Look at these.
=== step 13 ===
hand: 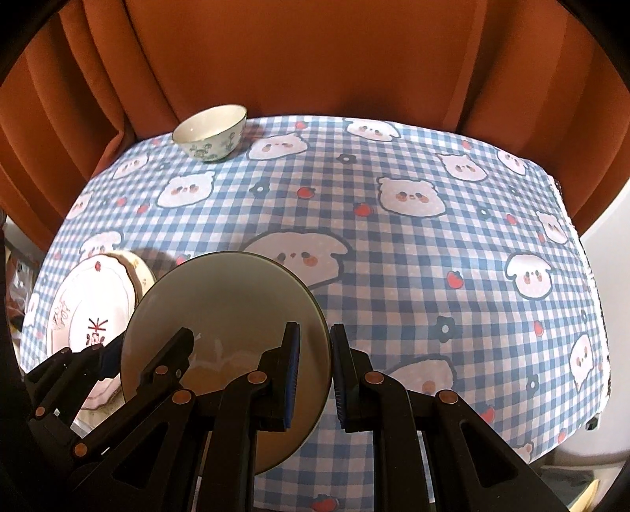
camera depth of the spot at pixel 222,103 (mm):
381
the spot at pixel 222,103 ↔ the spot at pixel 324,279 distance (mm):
419
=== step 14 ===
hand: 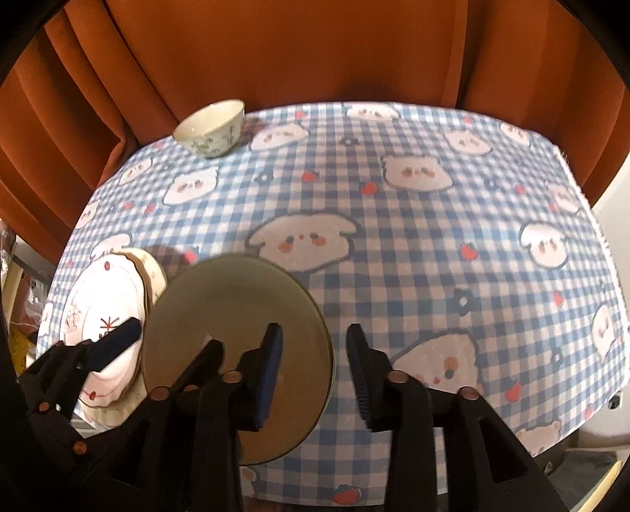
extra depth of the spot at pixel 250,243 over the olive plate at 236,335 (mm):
130
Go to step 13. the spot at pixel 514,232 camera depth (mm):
281
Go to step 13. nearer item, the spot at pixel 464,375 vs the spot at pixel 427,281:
spot at pixel 464,375
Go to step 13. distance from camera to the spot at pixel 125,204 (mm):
320
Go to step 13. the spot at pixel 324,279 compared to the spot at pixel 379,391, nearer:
spot at pixel 379,391
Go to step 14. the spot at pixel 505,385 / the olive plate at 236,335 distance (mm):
247
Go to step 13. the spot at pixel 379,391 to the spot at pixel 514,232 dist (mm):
376
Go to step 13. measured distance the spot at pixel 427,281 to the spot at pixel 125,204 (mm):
478
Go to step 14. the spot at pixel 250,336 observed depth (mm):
132
